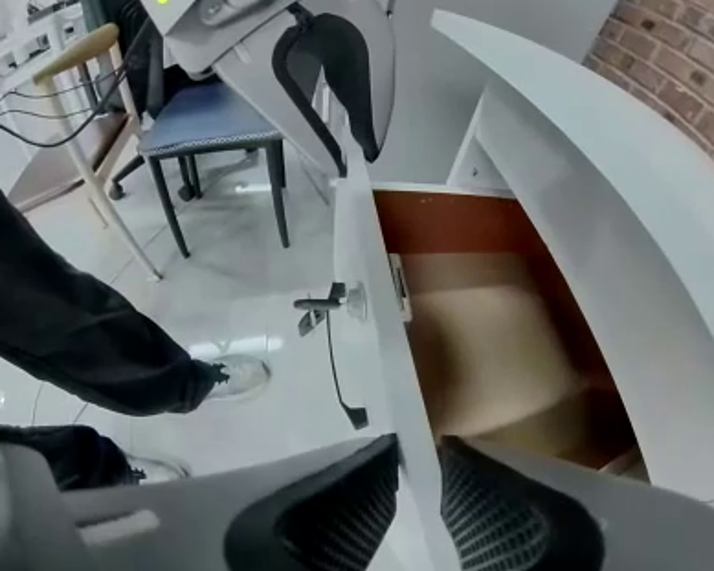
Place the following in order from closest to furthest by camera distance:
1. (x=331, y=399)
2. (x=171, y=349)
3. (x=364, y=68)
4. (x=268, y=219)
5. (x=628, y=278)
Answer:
(x=628, y=278)
(x=364, y=68)
(x=171, y=349)
(x=331, y=399)
(x=268, y=219)

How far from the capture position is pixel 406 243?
32.0cm

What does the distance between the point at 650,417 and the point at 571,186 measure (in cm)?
13.1

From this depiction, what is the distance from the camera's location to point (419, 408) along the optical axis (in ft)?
0.37

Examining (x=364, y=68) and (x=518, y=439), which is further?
(x=518, y=439)

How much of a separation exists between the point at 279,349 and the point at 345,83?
2.294 feet

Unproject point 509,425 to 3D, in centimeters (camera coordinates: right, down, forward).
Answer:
(14.9, 14.2, 22.9)

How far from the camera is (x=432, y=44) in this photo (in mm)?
428

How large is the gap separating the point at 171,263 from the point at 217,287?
211mm

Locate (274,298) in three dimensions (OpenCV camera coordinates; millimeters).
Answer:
(-248, 37, 837)

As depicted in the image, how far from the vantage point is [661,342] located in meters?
0.07

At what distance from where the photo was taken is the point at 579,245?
0.12 metres

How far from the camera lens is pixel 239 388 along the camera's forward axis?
0.67m

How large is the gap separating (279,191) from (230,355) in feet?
1.50

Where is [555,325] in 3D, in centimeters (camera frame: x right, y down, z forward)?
(24.9, 5.0, 28.9)

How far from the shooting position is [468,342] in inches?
10.96

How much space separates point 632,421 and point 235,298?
0.90m

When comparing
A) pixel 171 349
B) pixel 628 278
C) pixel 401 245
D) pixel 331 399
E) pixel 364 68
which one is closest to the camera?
pixel 628 278

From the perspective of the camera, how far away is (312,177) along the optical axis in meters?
1.12

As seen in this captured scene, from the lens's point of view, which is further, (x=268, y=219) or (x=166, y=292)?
(x=268, y=219)

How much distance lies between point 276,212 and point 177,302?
1.355ft

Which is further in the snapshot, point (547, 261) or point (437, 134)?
point (437, 134)

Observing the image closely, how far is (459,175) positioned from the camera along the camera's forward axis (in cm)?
26.0
